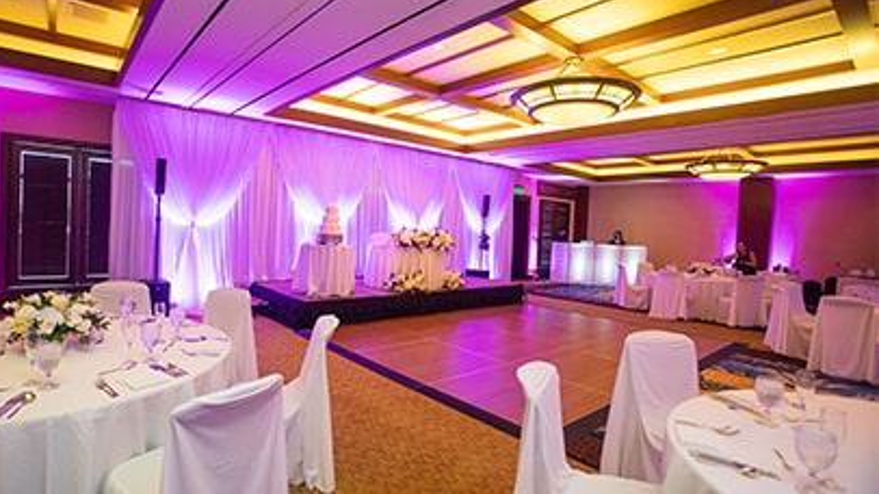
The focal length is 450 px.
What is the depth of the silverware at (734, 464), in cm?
144.3
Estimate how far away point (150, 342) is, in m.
2.188
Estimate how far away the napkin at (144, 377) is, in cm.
196.5
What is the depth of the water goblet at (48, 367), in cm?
182.9
